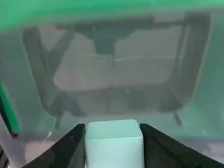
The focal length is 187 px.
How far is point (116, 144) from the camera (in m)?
0.086
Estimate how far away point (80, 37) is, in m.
0.174
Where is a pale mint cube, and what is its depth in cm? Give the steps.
Pixel: (113, 151)
Opposite edges: (85, 157), (144, 155)
Apparent size = sqrt((144 - 85)^2 + (157 - 155)^2) = 59 px
Real size ≈ 2.8 cm
Distance = focal length * real size / apparent size = 187 * 2.8 / 59 = 8.9 cm
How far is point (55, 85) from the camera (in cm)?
20.6
